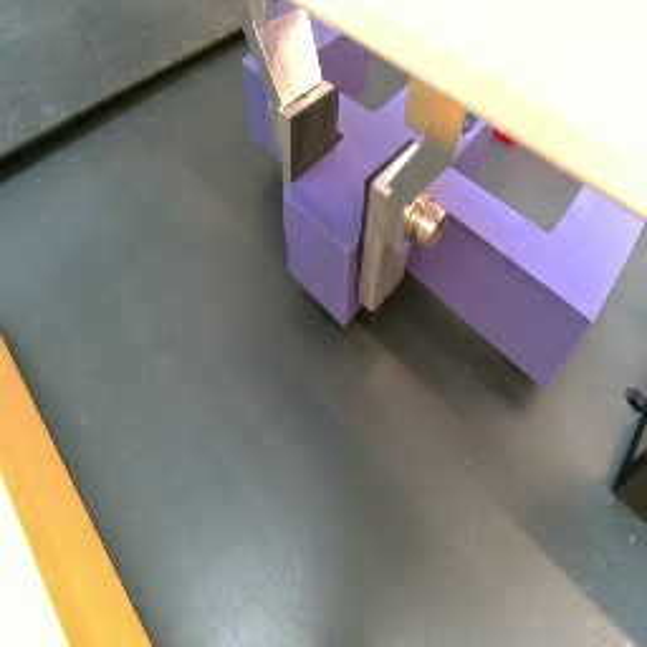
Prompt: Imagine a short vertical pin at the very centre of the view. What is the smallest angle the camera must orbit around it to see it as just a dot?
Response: 38°

